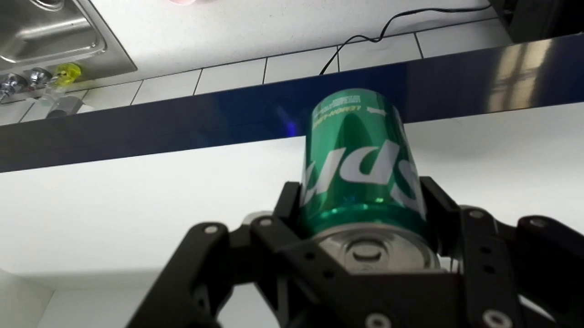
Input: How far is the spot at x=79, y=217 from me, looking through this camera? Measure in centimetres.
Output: approximately 37.8 centimetres
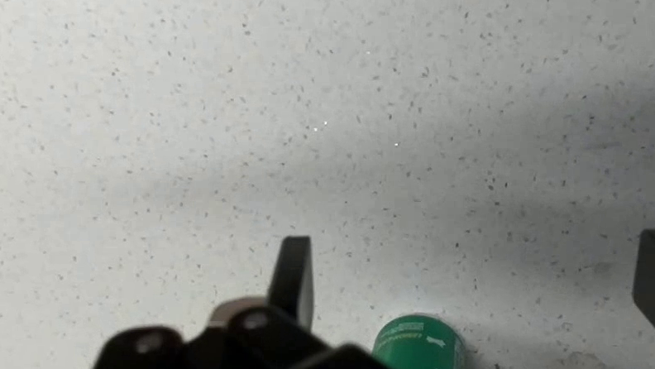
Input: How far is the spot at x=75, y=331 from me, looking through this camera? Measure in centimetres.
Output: approximately 41.5 centimetres
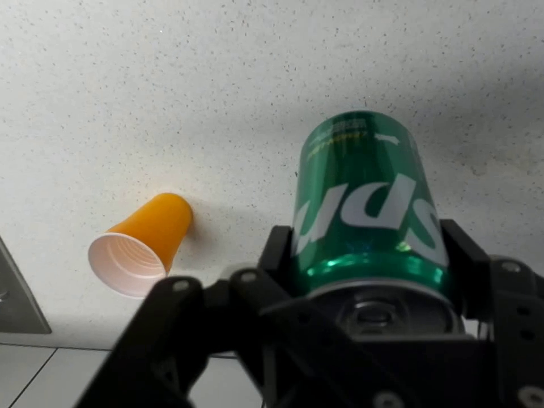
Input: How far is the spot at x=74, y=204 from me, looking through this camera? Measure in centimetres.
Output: approximately 56.9 centimetres
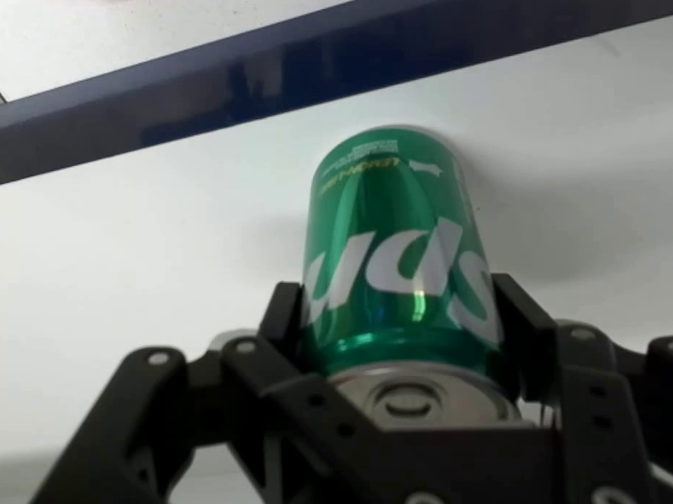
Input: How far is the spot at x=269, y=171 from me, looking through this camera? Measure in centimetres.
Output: approximately 20.3 centimetres
